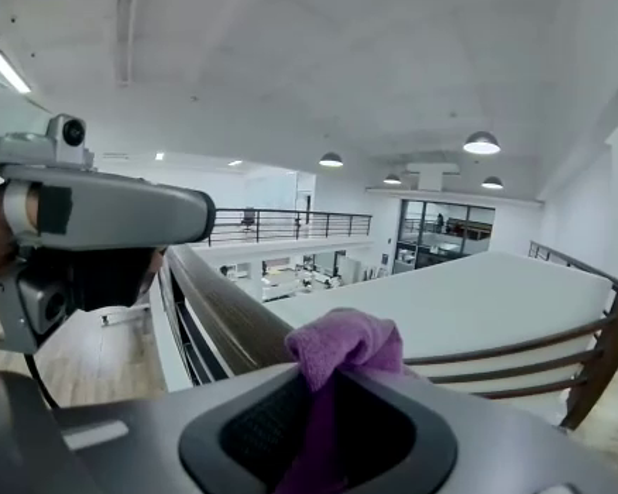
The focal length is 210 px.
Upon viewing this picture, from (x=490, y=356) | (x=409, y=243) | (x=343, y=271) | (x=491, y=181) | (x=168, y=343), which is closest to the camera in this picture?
(x=490, y=356)

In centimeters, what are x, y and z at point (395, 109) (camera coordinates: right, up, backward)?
(181.0, 299.4, -391.4)

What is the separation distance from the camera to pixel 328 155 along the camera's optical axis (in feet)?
14.610

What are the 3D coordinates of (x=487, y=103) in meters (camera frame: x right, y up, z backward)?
(3.162, 2.681, -2.678)

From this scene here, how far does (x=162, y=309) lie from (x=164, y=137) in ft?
11.825

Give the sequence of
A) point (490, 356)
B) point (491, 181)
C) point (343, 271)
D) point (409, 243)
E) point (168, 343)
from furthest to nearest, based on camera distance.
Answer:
1. point (343, 271)
2. point (409, 243)
3. point (491, 181)
4. point (168, 343)
5. point (490, 356)

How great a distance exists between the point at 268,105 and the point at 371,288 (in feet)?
15.871

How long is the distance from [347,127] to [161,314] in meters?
5.709

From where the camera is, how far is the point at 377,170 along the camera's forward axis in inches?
311.35

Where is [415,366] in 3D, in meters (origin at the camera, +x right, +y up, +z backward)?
(0.846, -0.954, -1.417)

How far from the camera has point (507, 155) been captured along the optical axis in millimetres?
4046

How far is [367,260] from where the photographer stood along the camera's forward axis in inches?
346.37

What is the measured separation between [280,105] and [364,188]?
466.3 centimetres

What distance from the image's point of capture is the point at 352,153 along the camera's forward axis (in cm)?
683.7

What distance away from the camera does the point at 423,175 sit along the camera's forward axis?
531.1 centimetres

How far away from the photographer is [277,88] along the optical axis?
3813mm

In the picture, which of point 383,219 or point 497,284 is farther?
point 383,219

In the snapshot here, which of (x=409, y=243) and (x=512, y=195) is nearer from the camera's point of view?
(x=512, y=195)

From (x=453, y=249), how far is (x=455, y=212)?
129.8cm

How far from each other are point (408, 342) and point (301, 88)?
469.4 cm

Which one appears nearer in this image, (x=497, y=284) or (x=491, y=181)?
(x=497, y=284)

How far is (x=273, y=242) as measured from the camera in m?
5.799

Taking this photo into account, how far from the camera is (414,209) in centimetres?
754.9
